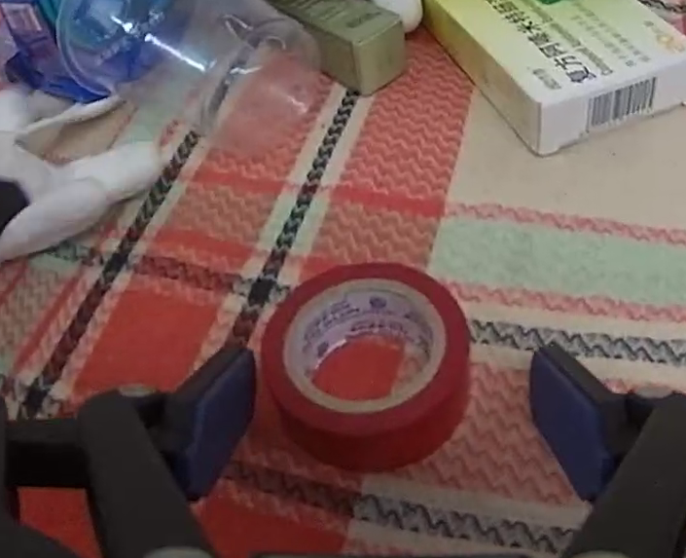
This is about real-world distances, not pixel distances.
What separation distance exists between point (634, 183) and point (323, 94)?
112 millimetres

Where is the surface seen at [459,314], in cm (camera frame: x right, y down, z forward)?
(2.6, 0.8, 16.0)

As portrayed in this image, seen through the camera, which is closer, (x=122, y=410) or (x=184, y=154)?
(x=122, y=410)

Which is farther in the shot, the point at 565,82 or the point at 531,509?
the point at 565,82

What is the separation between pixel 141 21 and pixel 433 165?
107mm

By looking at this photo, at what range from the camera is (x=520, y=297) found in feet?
0.598

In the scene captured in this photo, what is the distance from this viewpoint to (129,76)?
0.737 ft

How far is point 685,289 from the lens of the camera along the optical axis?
0.174 meters

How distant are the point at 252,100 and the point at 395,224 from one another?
2.49 inches

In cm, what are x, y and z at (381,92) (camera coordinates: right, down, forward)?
(1.3, -6.5, 24.6)

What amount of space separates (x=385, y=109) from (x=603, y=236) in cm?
8.8

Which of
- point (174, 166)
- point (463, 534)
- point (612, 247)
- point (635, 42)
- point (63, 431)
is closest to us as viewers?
point (63, 431)

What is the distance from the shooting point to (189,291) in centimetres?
20.1

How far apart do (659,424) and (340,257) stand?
0.125 meters

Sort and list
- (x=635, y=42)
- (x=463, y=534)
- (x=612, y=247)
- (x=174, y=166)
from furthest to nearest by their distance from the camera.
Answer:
1. (x=174, y=166)
2. (x=635, y=42)
3. (x=612, y=247)
4. (x=463, y=534)

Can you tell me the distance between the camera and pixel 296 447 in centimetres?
16.5

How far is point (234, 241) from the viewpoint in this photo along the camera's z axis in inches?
8.30

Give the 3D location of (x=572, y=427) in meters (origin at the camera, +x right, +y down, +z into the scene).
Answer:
(0.036, 0.024, 0.109)

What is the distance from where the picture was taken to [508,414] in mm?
162

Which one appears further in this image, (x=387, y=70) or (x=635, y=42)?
(x=387, y=70)

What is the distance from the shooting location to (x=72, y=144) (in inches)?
10.16

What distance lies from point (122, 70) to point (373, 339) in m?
0.124

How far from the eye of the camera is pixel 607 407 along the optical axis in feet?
0.321
